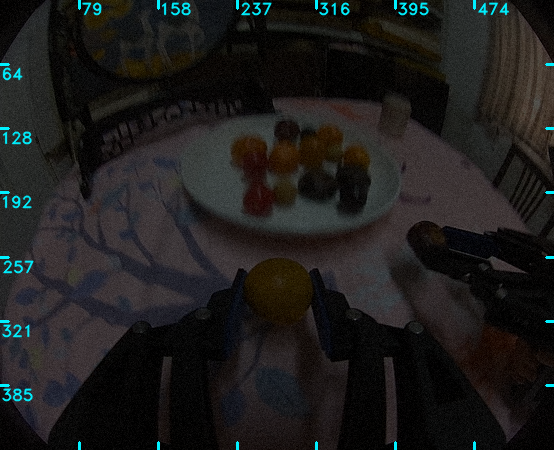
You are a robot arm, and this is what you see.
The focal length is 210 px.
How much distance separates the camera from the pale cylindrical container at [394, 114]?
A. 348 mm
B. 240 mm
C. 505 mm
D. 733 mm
A.
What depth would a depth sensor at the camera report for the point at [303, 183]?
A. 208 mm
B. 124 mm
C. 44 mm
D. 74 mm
A.
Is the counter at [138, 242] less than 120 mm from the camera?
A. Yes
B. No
B.
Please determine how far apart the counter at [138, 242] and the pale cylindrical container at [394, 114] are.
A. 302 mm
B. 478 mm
B.
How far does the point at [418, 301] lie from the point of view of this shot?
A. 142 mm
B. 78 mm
A.
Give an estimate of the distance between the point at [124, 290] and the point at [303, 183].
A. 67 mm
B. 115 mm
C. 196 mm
C.
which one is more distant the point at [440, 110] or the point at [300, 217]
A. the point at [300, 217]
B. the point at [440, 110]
B.
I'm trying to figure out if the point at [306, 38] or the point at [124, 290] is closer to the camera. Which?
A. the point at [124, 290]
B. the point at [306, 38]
A.
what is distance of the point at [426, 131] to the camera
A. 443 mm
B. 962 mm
A.
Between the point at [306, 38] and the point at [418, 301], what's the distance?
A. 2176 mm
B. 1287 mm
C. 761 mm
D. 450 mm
B.
